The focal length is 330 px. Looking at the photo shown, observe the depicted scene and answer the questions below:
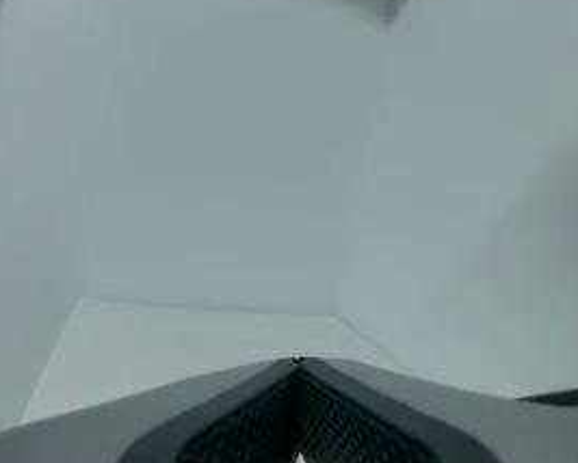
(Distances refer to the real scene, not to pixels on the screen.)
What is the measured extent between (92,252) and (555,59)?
918 mm

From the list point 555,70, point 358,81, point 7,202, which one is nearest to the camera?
point 555,70

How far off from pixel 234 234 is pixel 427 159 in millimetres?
447

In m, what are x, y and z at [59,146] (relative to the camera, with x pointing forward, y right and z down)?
(0.559, -0.454, -0.161)

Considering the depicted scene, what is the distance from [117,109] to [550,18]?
821mm

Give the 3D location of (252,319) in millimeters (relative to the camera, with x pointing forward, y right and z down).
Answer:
(713, -81, 194)

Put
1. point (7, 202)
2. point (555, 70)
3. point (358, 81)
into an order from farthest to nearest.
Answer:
point (358, 81), point (7, 202), point (555, 70)

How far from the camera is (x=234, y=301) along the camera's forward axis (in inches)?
29.24

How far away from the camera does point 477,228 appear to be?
0.515m

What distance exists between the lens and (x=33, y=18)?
487mm

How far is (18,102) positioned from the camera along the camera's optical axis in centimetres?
51.3

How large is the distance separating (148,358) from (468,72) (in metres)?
0.771

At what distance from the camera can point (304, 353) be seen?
59.7 cm

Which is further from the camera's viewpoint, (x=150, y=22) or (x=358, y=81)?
(x=358, y=81)

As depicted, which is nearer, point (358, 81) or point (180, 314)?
point (180, 314)

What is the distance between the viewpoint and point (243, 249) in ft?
2.402

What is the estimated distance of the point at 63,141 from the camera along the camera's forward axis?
1.841ft

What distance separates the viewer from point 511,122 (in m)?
0.466

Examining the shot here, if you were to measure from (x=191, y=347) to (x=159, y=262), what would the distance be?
0.215 metres

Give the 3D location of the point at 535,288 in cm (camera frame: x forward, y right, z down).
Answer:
(41.1, 36.2, 9.1)

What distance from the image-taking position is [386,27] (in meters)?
0.777

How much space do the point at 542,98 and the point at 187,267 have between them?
0.742m

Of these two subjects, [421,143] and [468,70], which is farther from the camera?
[421,143]
